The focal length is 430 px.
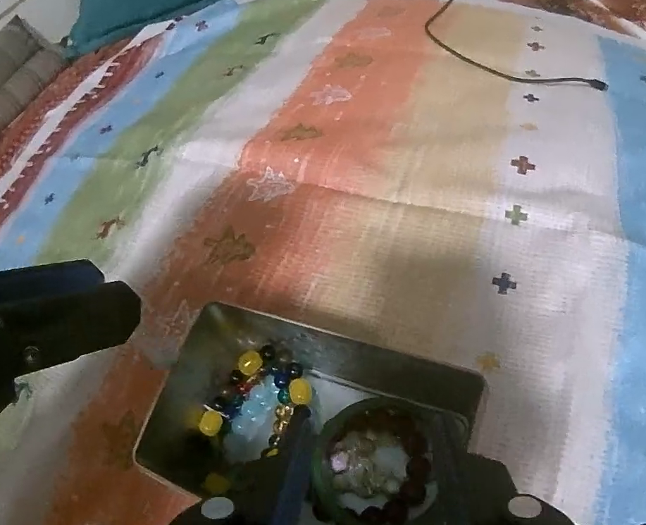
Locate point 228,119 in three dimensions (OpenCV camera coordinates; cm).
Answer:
(-9.5, -14.3, 40.8)

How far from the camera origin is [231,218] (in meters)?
0.33

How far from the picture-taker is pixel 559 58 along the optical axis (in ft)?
1.34

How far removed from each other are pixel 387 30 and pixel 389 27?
1.1 cm

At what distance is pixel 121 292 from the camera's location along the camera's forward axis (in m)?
0.11

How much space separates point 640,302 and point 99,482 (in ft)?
1.21

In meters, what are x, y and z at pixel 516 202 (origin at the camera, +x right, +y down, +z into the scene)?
(0.139, -0.047, 0.294)

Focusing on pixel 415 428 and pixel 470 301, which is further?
pixel 470 301

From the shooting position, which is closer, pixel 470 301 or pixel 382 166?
pixel 470 301

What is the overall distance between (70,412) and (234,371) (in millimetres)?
131

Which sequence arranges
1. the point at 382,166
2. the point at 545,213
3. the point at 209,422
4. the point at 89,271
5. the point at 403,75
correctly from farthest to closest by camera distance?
the point at 403,75, the point at 382,166, the point at 545,213, the point at 209,422, the point at 89,271

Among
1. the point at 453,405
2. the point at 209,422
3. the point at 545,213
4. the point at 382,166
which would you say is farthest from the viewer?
the point at 382,166

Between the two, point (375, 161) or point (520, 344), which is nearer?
point (520, 344)

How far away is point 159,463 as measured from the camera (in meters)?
0.18

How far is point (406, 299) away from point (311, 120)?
206mm

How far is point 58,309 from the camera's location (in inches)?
3.68

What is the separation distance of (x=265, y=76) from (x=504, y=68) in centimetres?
25.6

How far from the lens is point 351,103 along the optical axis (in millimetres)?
395

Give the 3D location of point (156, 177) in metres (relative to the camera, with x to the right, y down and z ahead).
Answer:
(-0.155, -0.081, 0.378)

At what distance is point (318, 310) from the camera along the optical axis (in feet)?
0.90

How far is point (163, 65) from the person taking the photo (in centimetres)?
54.2

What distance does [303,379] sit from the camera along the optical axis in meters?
0.23

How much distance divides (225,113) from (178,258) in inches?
7.11
